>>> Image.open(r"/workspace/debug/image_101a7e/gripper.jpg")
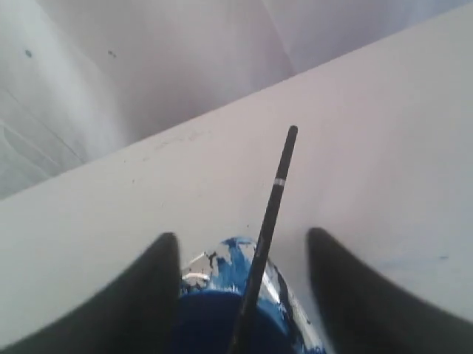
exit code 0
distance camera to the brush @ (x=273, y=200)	30 centimeters.
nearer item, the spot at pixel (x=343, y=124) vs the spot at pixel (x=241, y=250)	The spot at pixel (x=241, y=250).
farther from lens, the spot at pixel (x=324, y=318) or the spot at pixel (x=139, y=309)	The spot at pixel (x=324, y=318).
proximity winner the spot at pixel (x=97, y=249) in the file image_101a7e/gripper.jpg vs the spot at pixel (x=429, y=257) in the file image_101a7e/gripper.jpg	The spot at pixel (x=429, y=257) in the file image_101a7e/gripper.jpg.
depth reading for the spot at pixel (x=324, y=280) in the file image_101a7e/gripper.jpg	10 centimeters.
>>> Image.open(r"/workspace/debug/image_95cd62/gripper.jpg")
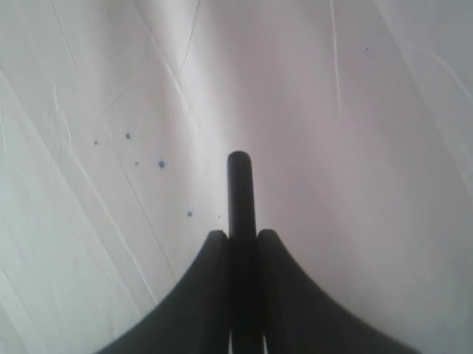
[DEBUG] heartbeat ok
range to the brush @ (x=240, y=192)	12 centimeters.
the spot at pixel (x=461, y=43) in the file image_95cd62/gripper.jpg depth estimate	33 centimeters.
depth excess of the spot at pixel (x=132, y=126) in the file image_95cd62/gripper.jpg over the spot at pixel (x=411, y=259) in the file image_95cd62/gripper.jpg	12 centimeters.
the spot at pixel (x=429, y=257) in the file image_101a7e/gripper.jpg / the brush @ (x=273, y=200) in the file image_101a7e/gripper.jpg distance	12 centimeters.
